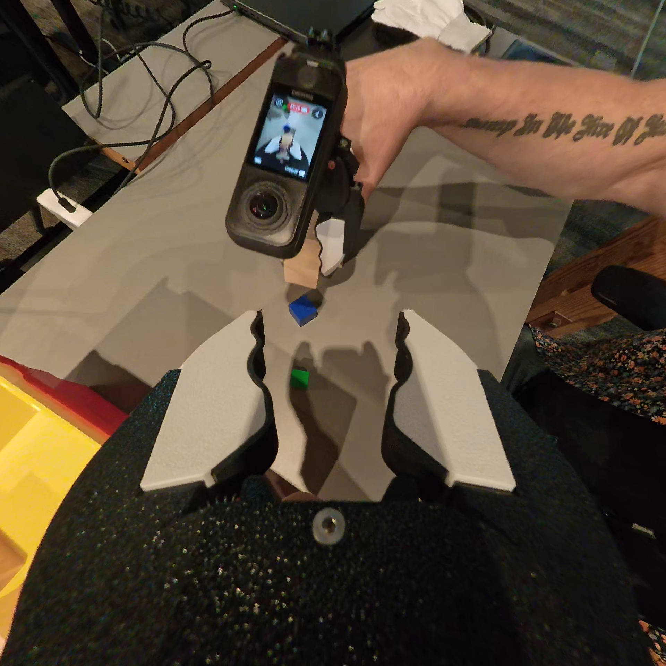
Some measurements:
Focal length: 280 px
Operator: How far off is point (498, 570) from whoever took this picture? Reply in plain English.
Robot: That's 4.4 cm.
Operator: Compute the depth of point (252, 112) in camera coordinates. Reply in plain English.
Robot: 45.9 cm from the camera.
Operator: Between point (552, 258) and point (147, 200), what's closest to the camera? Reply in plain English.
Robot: I'd say point (147, 200).
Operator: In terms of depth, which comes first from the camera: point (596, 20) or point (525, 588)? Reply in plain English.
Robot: Point (525, 588), it seems.
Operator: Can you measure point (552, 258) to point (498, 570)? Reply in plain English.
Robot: Around 176.5 cm, point to point.
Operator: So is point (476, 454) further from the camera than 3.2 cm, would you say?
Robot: Yes
